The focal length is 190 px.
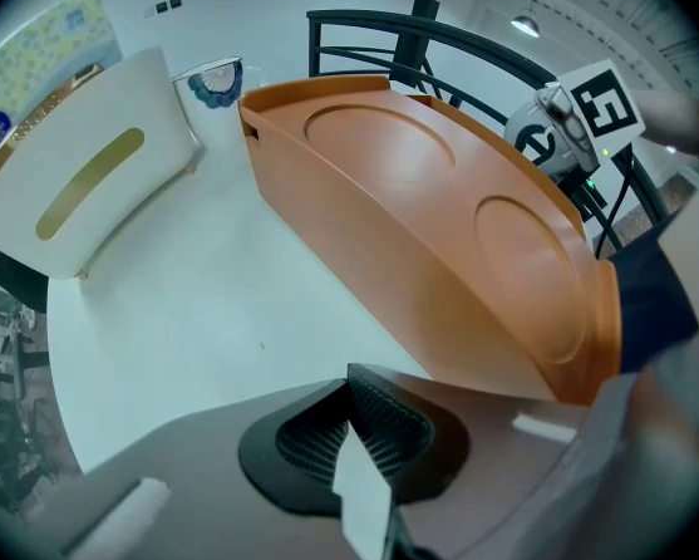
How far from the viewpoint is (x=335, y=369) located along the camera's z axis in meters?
0.137

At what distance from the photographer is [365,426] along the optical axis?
8.8 cm

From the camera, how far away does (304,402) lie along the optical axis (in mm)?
76

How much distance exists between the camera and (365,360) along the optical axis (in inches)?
5.57

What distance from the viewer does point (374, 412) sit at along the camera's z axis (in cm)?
8.0

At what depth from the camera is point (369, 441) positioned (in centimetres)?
8.6

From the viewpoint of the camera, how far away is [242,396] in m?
0.123
